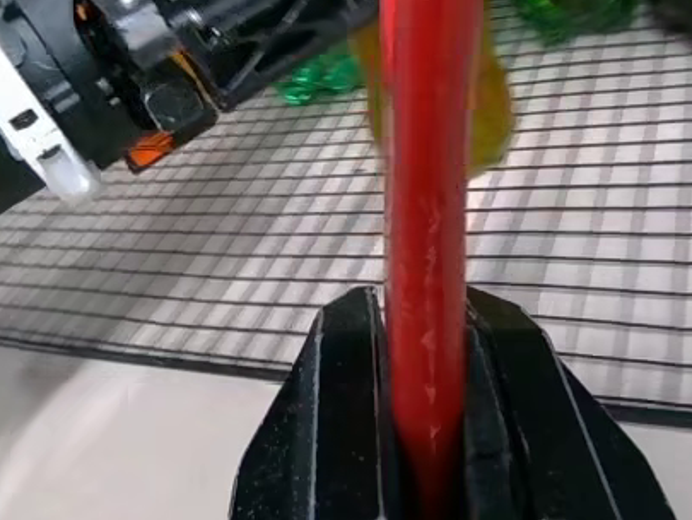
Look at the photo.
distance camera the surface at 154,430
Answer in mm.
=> 208
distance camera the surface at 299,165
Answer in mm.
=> 295
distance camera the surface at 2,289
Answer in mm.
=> 294
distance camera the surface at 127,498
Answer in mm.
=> 192
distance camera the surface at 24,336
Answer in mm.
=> 265
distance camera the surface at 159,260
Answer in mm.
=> 275
